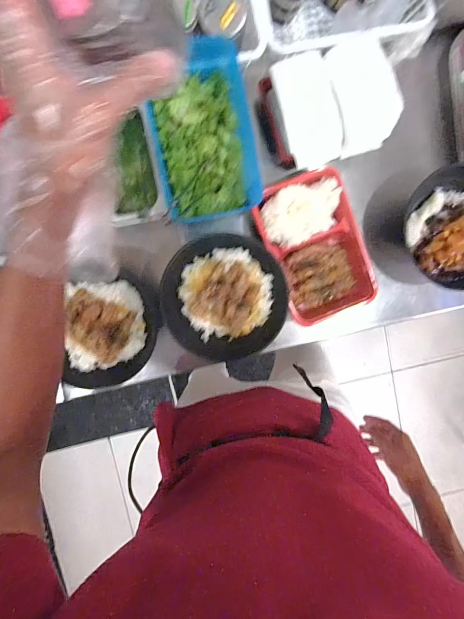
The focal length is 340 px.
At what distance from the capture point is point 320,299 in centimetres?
55.6

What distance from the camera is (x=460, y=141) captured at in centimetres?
53.5

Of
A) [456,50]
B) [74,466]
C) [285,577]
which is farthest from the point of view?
[74,466]

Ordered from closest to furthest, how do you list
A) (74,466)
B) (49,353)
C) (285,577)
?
1. (49,353)
2. (285,577)
3. (74,466)

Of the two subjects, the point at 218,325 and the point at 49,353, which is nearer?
the point at 49,353

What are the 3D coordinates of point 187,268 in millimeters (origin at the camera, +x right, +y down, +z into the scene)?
(-65, -62, 491)

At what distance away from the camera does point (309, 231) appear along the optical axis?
19.78 inches

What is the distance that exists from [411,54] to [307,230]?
32.4 centimetres

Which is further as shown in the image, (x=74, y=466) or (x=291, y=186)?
(x=74, y=466)

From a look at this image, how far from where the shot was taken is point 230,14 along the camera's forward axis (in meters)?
0.42

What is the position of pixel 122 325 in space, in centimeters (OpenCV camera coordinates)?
(-16.0, 2.3, 48.7)

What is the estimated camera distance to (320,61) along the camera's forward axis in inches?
17.70

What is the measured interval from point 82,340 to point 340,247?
42.4 centimetres

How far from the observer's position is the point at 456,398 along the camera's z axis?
58.70 inches

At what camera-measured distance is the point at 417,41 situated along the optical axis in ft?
1.59

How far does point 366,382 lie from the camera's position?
1.50 m

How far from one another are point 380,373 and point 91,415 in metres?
1.21

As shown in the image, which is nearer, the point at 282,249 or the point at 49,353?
the point at 49,353

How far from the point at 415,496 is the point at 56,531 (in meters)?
1.35

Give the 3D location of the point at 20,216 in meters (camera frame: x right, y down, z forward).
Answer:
(-0.140, -0.062, 0.217)

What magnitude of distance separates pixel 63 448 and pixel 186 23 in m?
1.41

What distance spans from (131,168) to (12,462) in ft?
1.32

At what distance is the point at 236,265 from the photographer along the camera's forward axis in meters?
0.48
